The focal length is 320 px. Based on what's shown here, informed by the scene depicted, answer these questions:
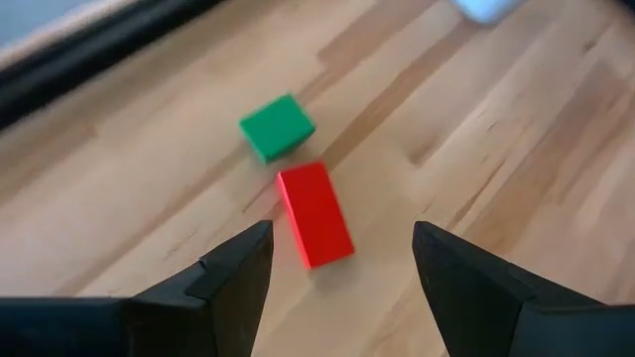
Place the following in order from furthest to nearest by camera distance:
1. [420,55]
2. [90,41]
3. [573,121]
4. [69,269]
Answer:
[573,121], [420,55], [90,41], [69,269]

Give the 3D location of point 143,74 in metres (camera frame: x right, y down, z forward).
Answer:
(-0.113, -0.069, 0.205)

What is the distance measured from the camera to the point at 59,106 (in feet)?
0.617

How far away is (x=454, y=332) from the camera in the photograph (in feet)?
0.270

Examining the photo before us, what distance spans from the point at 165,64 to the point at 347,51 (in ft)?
0.427

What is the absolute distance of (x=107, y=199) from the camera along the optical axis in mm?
182

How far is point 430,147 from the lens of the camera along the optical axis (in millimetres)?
241

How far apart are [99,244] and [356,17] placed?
239 mm

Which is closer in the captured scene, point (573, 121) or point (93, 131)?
point (93, 131)

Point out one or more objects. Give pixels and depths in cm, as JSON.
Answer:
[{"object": "green cube", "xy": [276, 127], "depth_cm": 19.6}, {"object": "red bar", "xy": [315, 215], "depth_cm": 19.3}]

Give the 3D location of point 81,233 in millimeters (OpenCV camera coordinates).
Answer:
(-131, 29, 175)

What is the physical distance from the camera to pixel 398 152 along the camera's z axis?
0.234 m

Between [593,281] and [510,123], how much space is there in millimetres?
138

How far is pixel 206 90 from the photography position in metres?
0.212

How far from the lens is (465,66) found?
10.63 inches

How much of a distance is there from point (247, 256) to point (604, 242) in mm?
308

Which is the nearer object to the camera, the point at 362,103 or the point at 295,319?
the point at 295,319

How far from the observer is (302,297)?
194 millimetres
